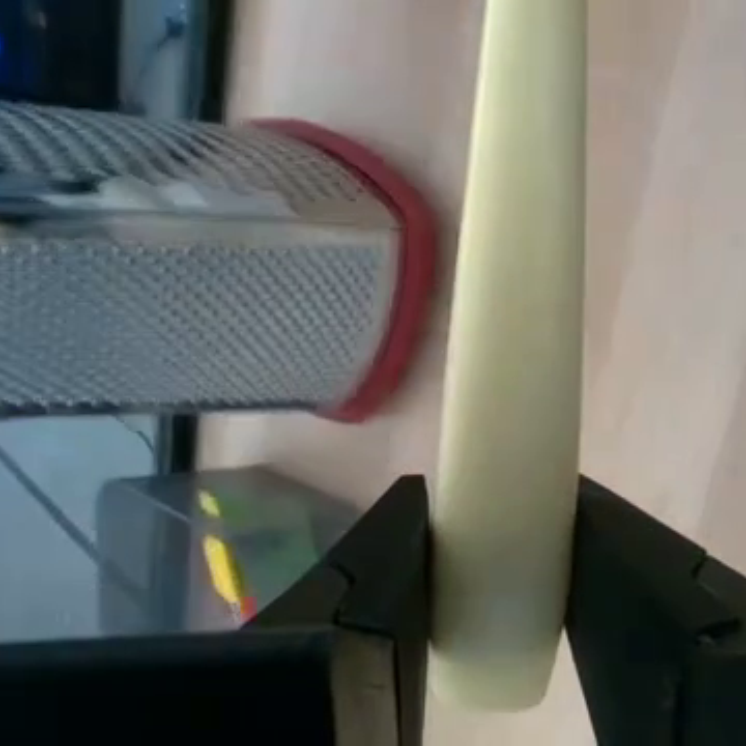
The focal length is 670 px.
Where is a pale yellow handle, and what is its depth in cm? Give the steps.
Pixel: (517, 311)
Edges: (449, 348), (581, 360)
Size in the image = sqrt((581 - 449)^2 + (360 - 348)^2) = 133 px
Physical size: about 1.7 cm
Distance from the camera = focal length * physical size / size in the image = 670 * 1.7 / 133 = 8.6 cm
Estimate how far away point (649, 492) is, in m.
0.233
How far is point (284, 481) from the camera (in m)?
0.353
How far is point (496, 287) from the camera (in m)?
0.086
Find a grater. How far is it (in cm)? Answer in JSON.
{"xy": [92, 260], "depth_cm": 18.5}
